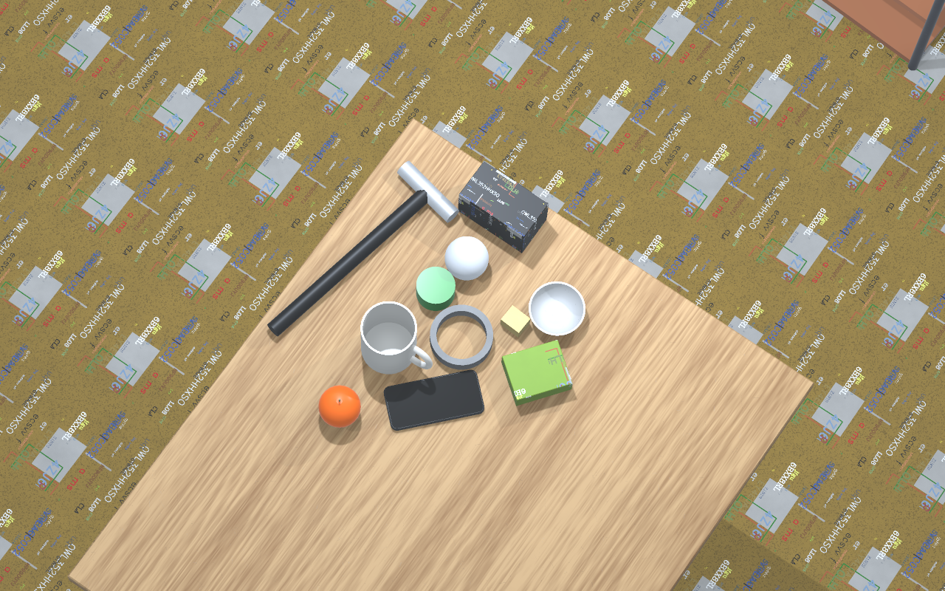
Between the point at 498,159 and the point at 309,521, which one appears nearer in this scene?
the point at 309,521

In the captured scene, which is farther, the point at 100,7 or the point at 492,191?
the point at 100,7

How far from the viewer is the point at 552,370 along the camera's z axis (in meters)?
4.77

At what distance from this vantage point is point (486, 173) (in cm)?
481.7

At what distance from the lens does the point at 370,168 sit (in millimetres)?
5655

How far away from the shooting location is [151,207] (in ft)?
18.45

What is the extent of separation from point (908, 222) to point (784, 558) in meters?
0.66

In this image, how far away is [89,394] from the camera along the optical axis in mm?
5513

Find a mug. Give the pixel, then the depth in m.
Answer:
(390, 339), 4.807 m

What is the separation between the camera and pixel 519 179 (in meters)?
5.66

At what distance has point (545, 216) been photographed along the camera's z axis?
485.5cm

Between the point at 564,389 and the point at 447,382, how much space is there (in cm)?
17.6

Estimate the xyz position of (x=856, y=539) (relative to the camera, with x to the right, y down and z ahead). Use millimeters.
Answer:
(659, 419, 5468)

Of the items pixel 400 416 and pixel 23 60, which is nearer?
pixel 400 416

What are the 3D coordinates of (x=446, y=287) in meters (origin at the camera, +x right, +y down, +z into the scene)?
(-0.040, -0.012, 4.802)

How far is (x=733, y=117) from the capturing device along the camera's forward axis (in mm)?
5703

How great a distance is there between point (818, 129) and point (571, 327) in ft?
3.49

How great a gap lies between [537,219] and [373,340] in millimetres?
308
